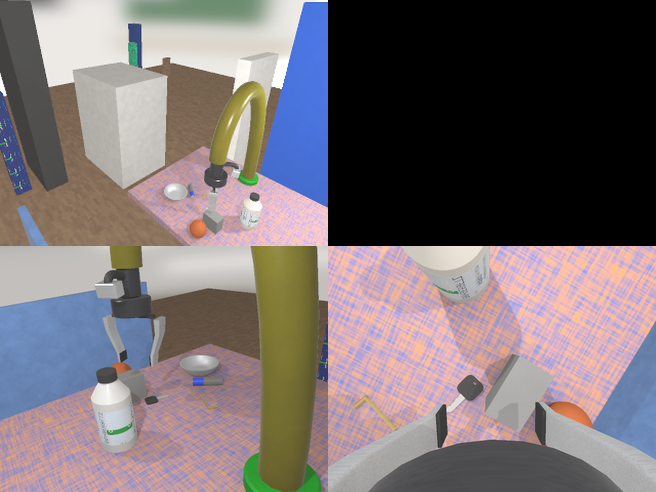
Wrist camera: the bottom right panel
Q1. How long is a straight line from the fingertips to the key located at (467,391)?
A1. 8.4 cm

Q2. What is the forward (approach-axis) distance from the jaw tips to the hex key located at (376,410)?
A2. 7.9 cm

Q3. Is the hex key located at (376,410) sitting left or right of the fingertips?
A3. Left

